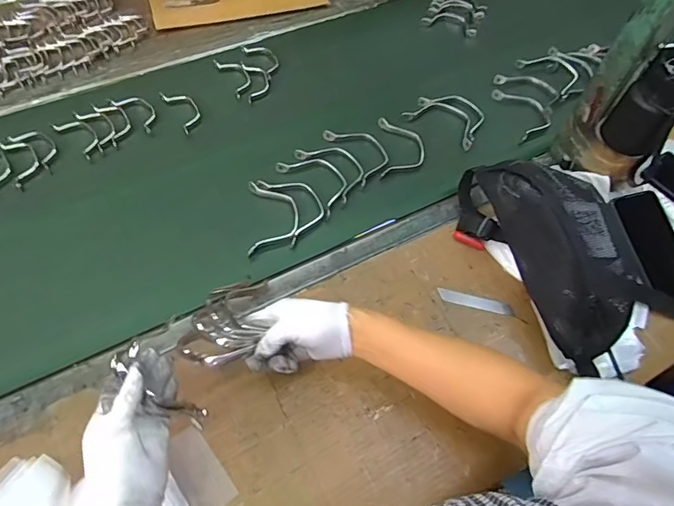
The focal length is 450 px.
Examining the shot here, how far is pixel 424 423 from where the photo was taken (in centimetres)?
54.6

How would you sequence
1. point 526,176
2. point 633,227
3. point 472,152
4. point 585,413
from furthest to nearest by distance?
point 472,152
point 633,227
point 526,176
point 585,413

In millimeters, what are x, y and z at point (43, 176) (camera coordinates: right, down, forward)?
(-450, -117, 687)

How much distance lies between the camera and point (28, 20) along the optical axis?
879mm

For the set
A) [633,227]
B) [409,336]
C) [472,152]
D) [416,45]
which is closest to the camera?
[409,336]

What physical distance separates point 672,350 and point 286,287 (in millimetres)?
527

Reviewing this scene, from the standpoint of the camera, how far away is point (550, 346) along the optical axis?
0.59m

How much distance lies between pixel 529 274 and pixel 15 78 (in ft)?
2.99

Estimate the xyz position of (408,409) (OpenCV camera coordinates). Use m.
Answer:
(0.085, 0.188, 0.552)

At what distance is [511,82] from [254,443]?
0.76 meters

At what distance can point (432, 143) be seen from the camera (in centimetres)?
76.5

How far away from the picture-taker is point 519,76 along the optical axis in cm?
85.7

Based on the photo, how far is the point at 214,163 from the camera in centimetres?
72.5

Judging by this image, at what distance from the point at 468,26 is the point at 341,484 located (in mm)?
887

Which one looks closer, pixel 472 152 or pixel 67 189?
pixel 67 189

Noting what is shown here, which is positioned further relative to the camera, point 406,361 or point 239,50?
point 239,50

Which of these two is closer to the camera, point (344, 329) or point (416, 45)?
point (344, 329)

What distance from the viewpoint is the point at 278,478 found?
0.51 m

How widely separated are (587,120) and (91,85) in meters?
0.83

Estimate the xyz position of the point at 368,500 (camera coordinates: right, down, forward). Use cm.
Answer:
(3.4, 27.2, 50.6)

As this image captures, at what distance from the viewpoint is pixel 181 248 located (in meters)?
0.71

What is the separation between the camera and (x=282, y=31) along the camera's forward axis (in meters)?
0.90

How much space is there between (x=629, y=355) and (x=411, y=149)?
42.8 cm
